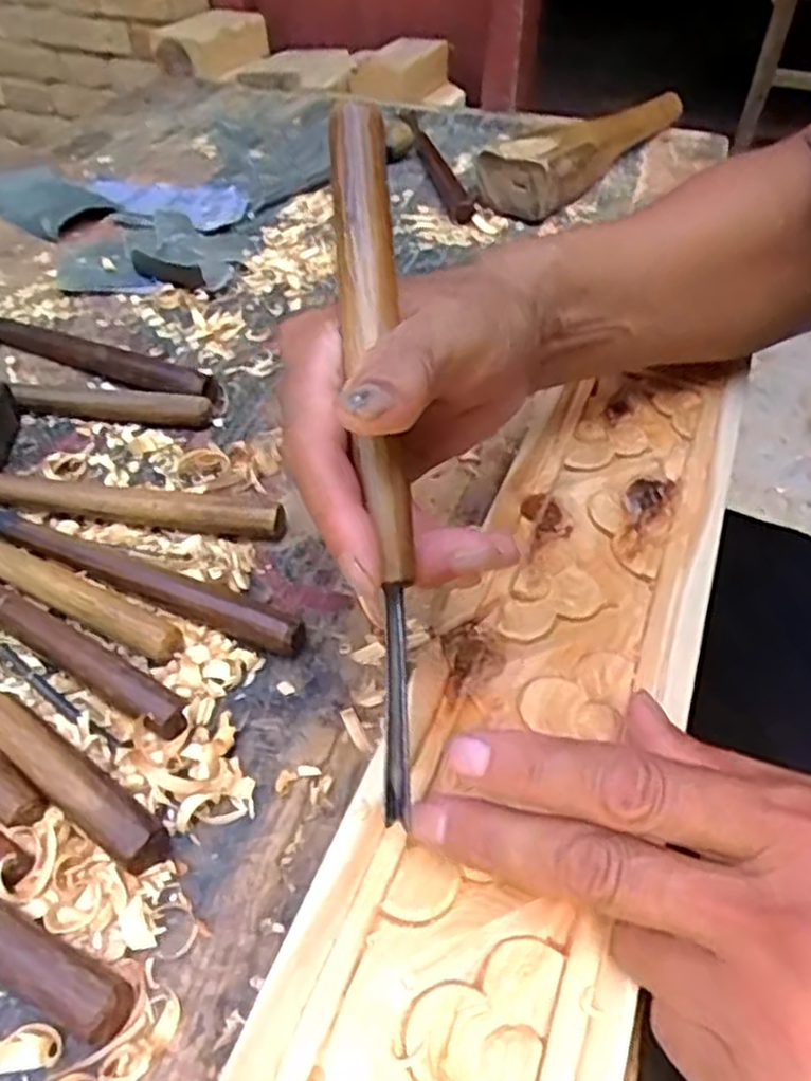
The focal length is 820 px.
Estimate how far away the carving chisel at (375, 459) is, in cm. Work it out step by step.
Edge pixels: (356, 102), (402, 825)
True span ≈ 22.4 cm
Span in the image = √((402 − 356)² + (825 − 102)²) = 724 px
Depth = focal length × true span ÷ span in the image = 820 × 22.4 ÷ 724 = 25.4 cm
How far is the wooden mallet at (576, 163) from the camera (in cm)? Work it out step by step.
Edge pixels: (478, 185), (681, 115)
True span ≈ 18.6 cm
Span in the image = √((681 − 478)² + (185 − 115)²) = 215 px
Depth = focal length × true span ÷ span in the image = 820 × 18.6 ÷ 215 = 70.9 cm
